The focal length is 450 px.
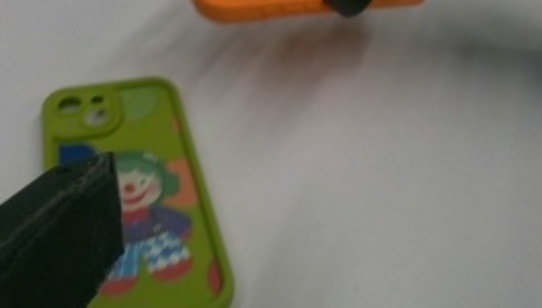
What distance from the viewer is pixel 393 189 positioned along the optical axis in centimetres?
26.1

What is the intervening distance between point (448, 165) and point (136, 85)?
200 mm

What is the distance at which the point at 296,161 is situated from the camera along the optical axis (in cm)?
26.6

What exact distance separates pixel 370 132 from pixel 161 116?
0.131m

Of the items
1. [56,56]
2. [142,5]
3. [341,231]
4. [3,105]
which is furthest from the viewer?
[142,5]

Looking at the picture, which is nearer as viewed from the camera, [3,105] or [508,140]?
[3,105]

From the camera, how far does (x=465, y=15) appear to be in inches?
15.45

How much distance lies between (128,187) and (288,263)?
89 millimetres

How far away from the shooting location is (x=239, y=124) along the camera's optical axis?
27.9 cm

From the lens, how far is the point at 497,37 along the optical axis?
0.375 m

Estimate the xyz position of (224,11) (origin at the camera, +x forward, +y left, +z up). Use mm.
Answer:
(230, 24, 74)

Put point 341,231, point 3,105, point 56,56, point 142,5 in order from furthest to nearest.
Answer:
point 142,5 > point 56,56 > point 3,105 > point 341,231

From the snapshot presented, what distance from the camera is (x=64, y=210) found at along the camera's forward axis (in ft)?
0.232

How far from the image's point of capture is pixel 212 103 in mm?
287

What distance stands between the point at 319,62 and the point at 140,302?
0.677 ft

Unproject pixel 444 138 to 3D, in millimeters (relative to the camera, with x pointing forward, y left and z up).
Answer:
(293, -117, 10)

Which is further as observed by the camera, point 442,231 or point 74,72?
point 74,72

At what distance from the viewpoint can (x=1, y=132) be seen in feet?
0.833

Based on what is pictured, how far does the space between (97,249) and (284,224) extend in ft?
0.534

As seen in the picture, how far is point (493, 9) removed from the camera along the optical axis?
0.406 m

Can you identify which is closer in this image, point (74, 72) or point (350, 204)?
point (350, 204)

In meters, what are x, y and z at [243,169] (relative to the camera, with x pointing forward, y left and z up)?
(0.258, 0.015, -0.009)

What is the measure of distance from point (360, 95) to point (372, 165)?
61 mm
